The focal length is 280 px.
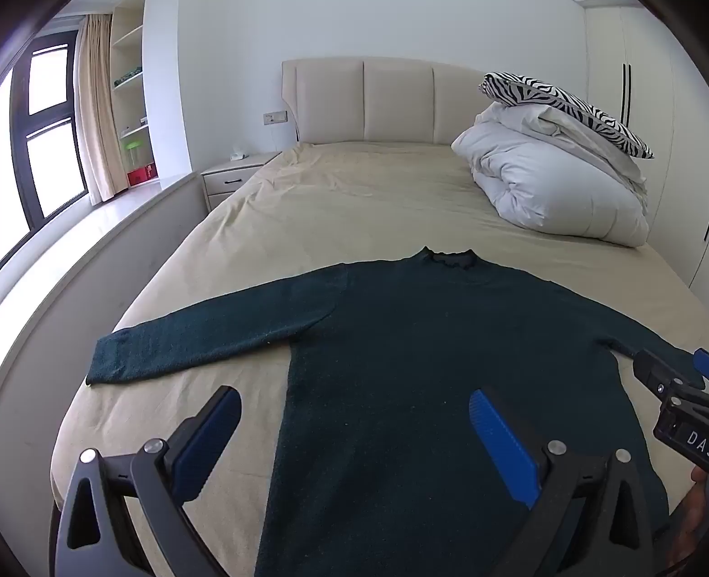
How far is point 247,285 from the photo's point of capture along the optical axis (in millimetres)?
429

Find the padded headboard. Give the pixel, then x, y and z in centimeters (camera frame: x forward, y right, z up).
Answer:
(376, 100), at (143.5, 13.8, 117.3)

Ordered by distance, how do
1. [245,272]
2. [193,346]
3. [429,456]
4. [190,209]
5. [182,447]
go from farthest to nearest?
[190,209], [245,272], [193,346], [429,456], [182,447]

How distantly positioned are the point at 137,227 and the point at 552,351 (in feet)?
5.265

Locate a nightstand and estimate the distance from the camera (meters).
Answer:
(230, 177), 1.552 meters

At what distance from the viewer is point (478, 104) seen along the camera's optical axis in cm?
137.1

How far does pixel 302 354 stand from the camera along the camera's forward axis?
31.6 cm

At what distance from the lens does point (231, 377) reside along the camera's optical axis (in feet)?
0.959

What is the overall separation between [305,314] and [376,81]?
1659 mm

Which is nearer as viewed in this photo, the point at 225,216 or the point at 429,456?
the point at 429,456

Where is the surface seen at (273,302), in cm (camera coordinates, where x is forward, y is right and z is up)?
(38.9, -11.7, -2.0)

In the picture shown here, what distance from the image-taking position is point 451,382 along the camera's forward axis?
0.953ft

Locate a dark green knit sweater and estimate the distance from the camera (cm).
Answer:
(399, 346), 33.3 cm

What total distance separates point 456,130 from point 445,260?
1492 millimetres

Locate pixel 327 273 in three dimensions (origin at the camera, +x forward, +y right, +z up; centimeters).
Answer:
(44.2, -4.4, 2.5)

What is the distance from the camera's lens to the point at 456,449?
0.742ft

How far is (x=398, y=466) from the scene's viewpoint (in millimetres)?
215

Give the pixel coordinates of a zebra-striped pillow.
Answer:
(567, 110)

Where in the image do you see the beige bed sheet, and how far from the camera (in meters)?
(335, 204), 0.705 meters

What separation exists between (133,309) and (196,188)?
1477mm

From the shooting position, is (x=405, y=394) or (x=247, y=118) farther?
(x=247, y=118)

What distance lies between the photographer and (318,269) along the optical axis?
45.4cm

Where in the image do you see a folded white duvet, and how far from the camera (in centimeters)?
(553, 186), 51.9 centimeters
